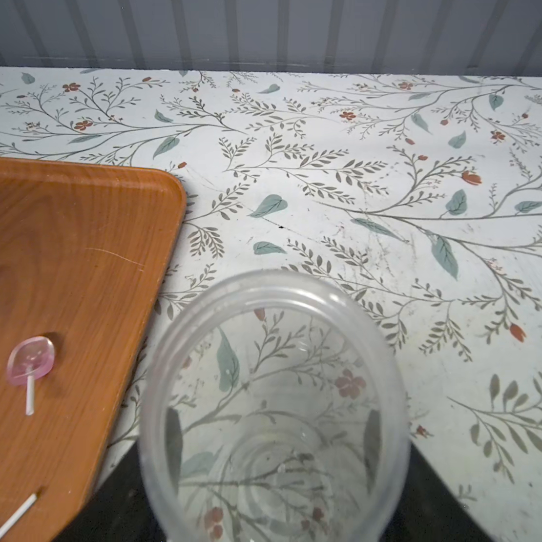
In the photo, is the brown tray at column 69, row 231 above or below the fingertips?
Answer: Above
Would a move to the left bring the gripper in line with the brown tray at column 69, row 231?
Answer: Yes
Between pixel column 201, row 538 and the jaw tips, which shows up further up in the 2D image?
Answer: The jaw tips
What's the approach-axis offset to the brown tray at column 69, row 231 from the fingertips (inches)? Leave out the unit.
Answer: 5.7
